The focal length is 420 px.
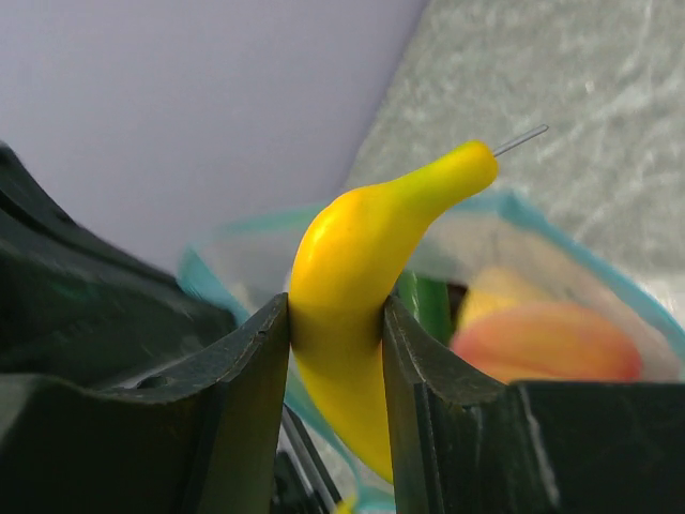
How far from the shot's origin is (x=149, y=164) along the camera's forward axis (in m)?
0.538

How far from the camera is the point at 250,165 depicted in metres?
0.592

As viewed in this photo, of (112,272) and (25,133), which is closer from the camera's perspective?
(112,272)

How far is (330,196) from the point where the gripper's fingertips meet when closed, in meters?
0.518

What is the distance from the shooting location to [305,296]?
12.9 cm

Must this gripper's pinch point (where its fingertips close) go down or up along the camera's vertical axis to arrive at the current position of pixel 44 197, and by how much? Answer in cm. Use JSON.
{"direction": "up", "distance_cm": 4.1}

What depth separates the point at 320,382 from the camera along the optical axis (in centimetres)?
14.5

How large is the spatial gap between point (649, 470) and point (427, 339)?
0.072 meters

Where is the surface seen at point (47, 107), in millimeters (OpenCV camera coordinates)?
(-347, -168, 477)

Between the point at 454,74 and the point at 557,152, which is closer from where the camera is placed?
the point at 557,152

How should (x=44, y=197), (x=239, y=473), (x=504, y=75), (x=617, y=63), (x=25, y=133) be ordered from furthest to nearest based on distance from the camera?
(x=25, y=133)
(x=504, y=75)
(x=617, y=63)
(x=44, y=197)
(x=239, y=473)

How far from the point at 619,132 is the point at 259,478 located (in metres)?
0.327

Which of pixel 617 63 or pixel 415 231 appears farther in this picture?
pixel 617 63

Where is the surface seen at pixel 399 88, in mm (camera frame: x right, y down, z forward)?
(68, -231, 583)

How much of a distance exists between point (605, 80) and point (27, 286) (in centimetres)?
38.4

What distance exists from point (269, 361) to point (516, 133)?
0.354 m

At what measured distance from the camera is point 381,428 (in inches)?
6.08

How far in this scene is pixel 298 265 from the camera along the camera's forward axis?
0.430 feet

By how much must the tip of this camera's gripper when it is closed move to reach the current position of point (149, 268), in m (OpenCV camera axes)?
(-0.071, -0.013, 0.009)

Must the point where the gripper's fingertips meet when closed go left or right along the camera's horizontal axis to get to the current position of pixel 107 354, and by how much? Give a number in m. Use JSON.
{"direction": "left", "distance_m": 0.080}

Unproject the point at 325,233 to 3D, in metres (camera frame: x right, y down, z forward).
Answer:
(-0.007, -0.006, 0.125)

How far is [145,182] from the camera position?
541 millimetres

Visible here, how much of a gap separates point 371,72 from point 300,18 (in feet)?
0.417

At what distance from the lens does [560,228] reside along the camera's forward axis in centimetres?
31.3

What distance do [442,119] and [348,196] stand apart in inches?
15.33

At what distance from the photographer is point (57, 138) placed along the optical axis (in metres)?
0.488

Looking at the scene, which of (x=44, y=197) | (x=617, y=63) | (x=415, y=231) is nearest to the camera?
(x=415, y=231)
